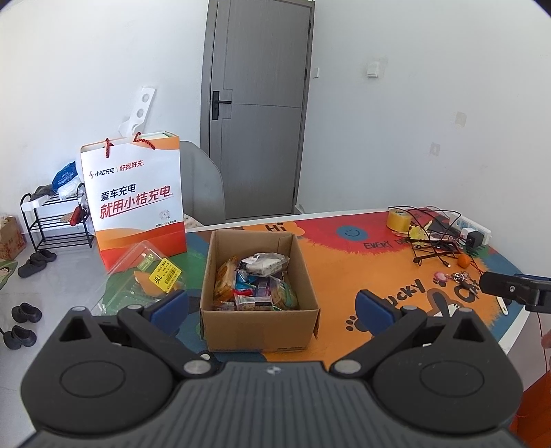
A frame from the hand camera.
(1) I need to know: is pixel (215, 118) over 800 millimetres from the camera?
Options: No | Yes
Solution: Yes
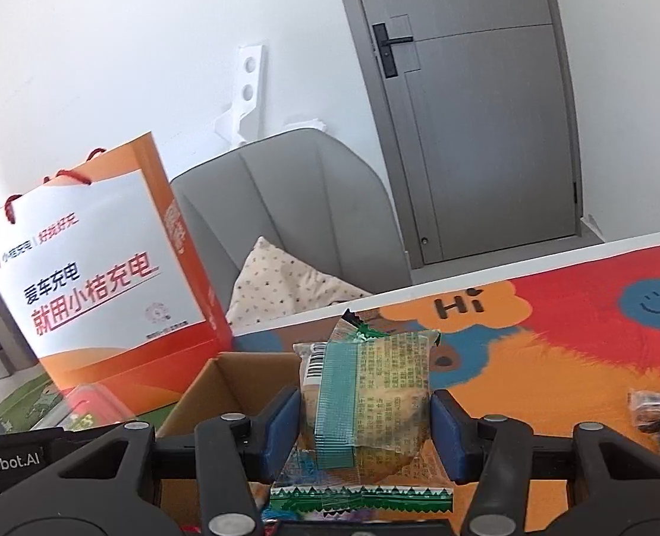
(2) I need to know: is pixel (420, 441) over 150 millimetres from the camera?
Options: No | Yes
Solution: No
